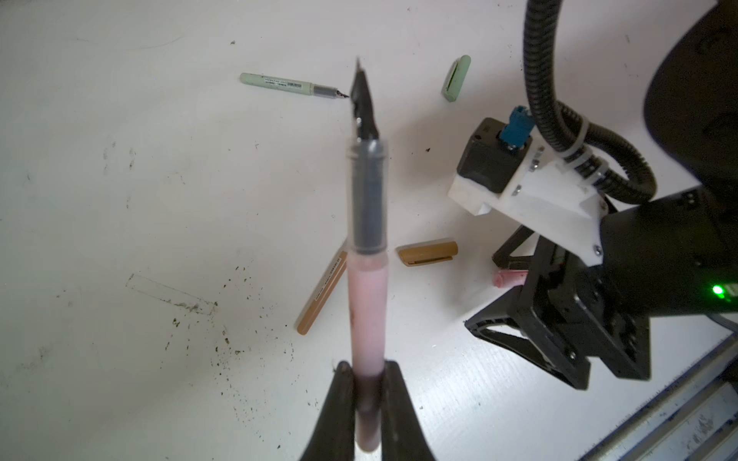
Say how far the tool tip is from the green pen at (287, 83). -> 0.293 metres
What is the two-direction offset between the gripper axis and the pink pen at (366, 287)? -> 0.001 metres left; 0.041 metres up
